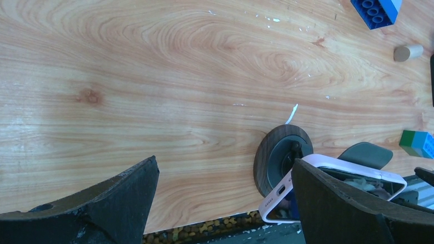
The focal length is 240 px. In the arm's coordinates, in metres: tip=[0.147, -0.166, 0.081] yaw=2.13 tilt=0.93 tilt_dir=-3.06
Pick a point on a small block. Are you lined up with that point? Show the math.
Small block: pixel (419, 143)
Where the gripper would land, going straight down: (179, 147)
Offset right in the picture: about 0.440 m
Offset up in the picture: about -0.018 m
Picture right, in the arm's axes = (cos(yaw), sin(yaw)) = (cos(2.13), sin(2.13)) = (-0.531, 0.848)
Picture up, in the arm's axes = (-sin(yaw), cos(yaw)) = (-0.848, -0.531)
Move = offset right * picture right + offset up * picture up = 0.440 * (-0.531, 0.848) + (-0.018) * (-0.848, -0.531) = (-0.218, 0.383) m
Goal = tip + move = (0.147, -0.166) + (-0.218, 0.383) = (-0.071, 0.217) m
Distance to move = sqrt((-0.218)^2 + 0.383^2) = 0.441 m
Lined up (within 0.02 m)? 0.441 >= 0.02, so no
